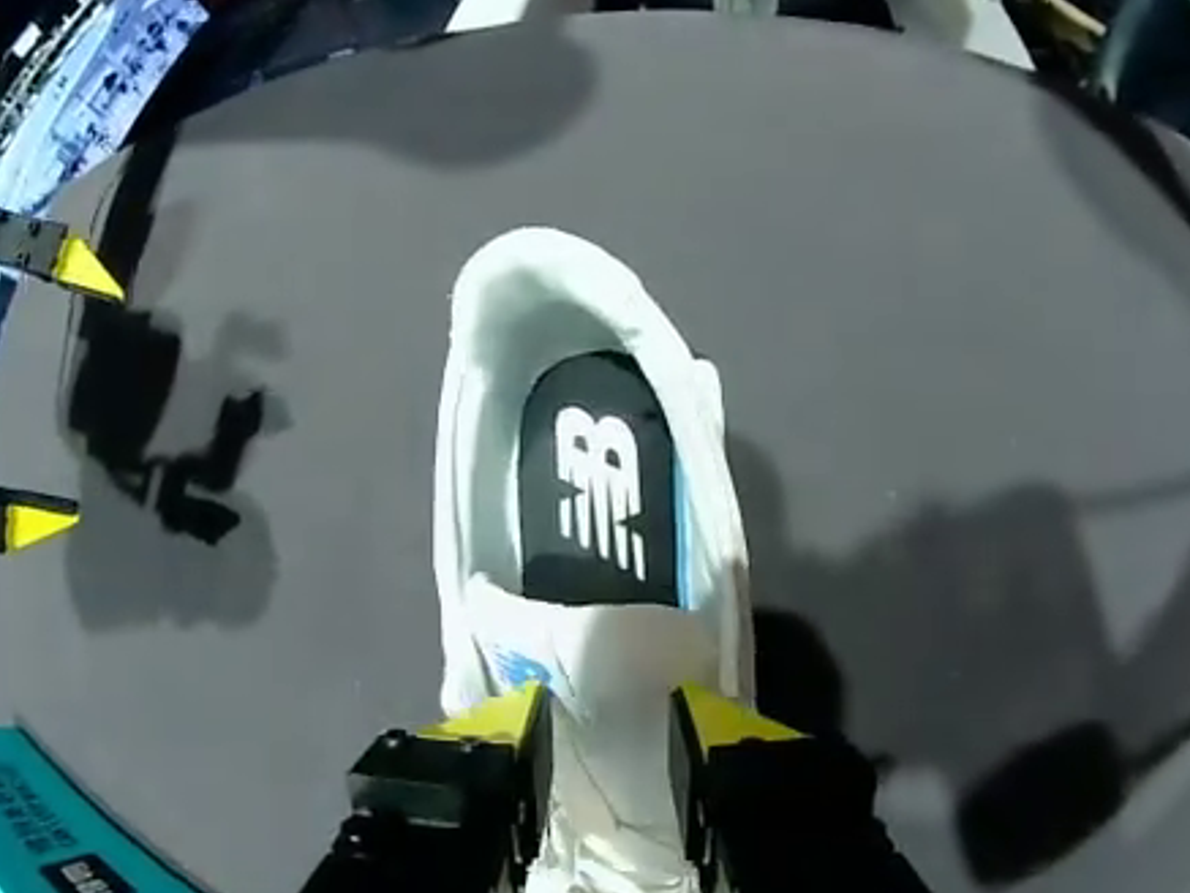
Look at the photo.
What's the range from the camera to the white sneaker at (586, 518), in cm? 19.5 cm
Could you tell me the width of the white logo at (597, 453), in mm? 24 mm
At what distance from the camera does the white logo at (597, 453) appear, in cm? 19.6 cm
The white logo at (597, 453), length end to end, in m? 0.048 m
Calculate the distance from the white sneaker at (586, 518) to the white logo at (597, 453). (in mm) 23 mm
